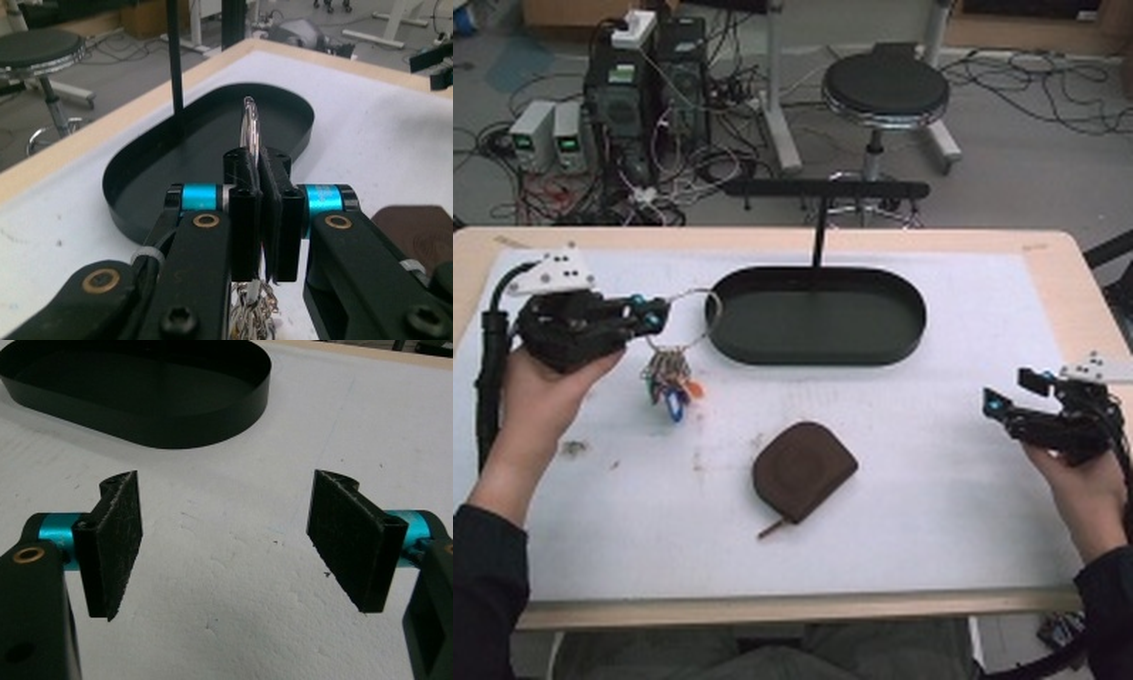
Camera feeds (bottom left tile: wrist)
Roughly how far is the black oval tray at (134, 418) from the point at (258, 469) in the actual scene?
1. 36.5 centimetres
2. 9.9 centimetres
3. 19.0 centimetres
2
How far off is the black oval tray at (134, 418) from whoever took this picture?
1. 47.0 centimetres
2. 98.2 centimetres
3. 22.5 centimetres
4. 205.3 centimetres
3
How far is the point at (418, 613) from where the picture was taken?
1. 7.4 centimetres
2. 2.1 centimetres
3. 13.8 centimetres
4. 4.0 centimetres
1
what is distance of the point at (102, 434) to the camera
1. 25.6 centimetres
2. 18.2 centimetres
1
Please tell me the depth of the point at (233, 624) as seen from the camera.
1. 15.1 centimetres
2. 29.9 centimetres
1
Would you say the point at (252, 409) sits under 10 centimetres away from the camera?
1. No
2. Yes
1
